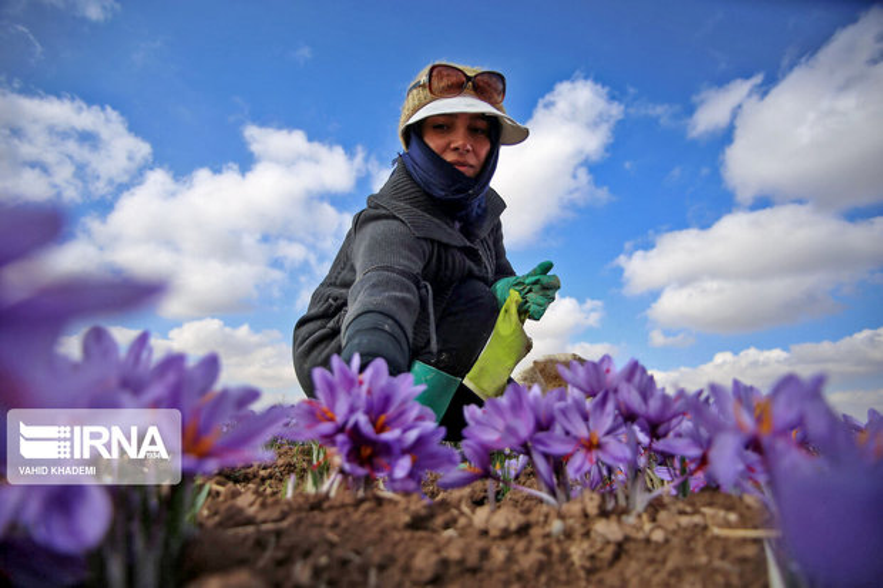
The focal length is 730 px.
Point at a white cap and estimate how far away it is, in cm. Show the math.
Pixel: (472, 107)
Edge pixels: (425, 106), (527, 128)
Span in pixels = sqrt((527 - 425)^2 + (128 - 106)^2) = 104 px
Physical span ≈ 20.1 cm
Distance = focal length * physical span / span in pixels = 730 * 20.1 / 104 = 141.1 cm
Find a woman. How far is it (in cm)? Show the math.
Pixel: (427, 248)
Edge pixels: (393, 373), (479, 71)
Span in pixels = sqrt((479 - 393)^2 + (373 - 71)^2) = 314 px
Physical span ≈ 61.1 cm
Distance = focal length * physical span / span in pixels = 730 * 61.1 / 314 = 142.0 cm
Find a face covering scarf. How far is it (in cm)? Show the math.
Pixel: (452, 178)
Edge pixels: (405, 153), (484, 200)
Span in pixels = sqrt((484 - 405)^2 + (200 - 153)^2) = 92 px
Physical span ≈ 17.6 cm
Distance = focal length * physical span / span in pixels = 730 * 17.6 / 92 = 139.7 cm
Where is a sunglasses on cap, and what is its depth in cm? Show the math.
Pixel: (460, 81)
Edge pixels: (418, 80), (504, 87)
Span in pixels = sqrt((504 - 418)^2 + (87 - 80)^2) = 86 px
Physical span ≈ 17.4 cm
Distance = focal length * physical span / span in pixels = 730 * 17.4 / 86 = 147.7 cm
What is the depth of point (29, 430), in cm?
50.3
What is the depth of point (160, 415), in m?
0.52
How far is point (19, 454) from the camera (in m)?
0.50
